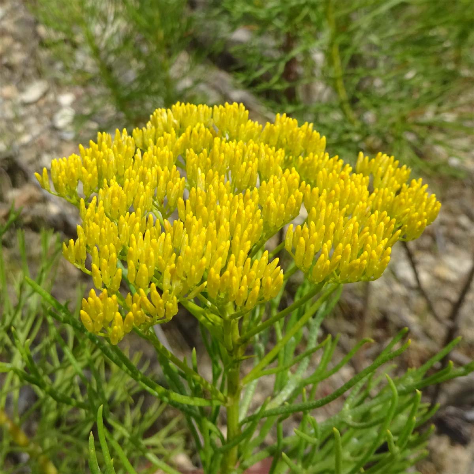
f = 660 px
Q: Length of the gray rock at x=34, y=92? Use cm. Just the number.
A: 2
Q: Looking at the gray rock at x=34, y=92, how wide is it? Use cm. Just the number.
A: 1
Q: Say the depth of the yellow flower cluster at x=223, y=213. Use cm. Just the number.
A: 14
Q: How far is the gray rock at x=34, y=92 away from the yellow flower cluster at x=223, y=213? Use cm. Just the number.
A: 27
